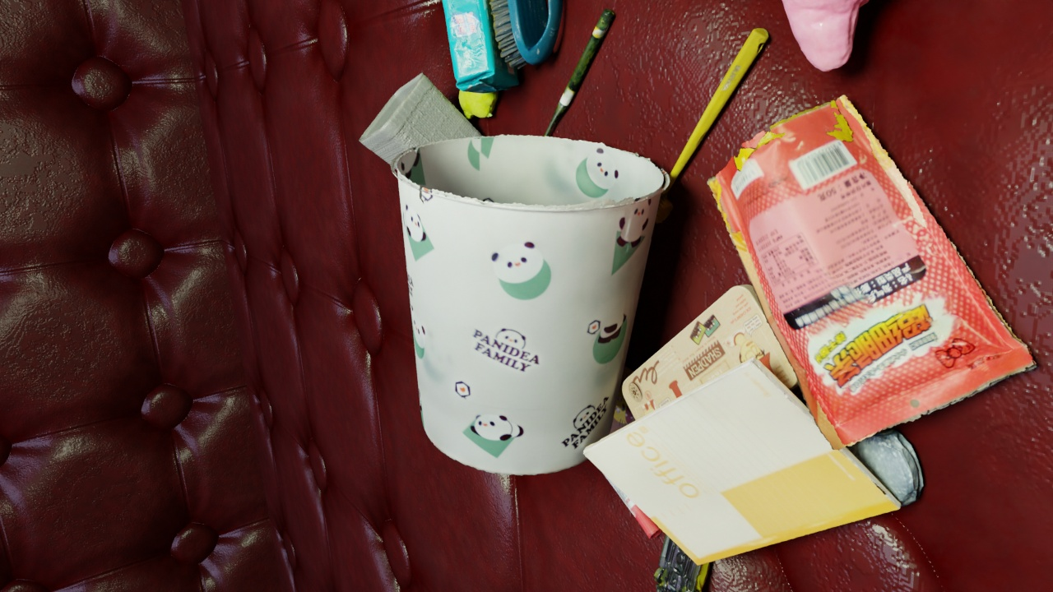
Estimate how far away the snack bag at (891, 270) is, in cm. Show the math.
Opposite edges: (795, 114), (936, 411)
Actual size ≈ 21.5 cm
Apparent size = √((936 - 795)² + (411 - 114)²) = 329 px
Focal length ≈ 750 px
Distance = focal length × actual size / apparent size = 750 × 21.5 / 329 = 49.0 cm
